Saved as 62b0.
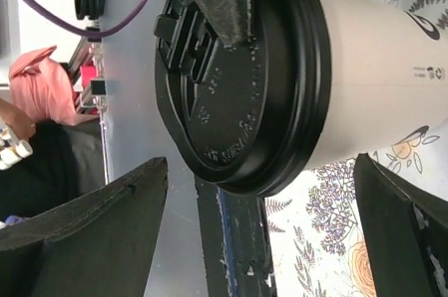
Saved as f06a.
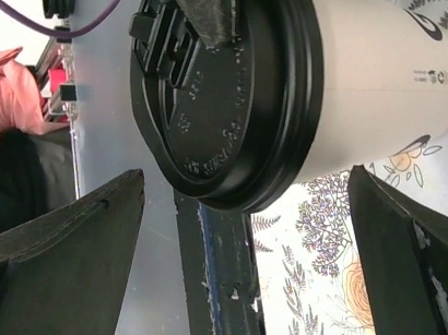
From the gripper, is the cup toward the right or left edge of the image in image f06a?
Right
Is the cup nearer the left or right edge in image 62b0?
Right
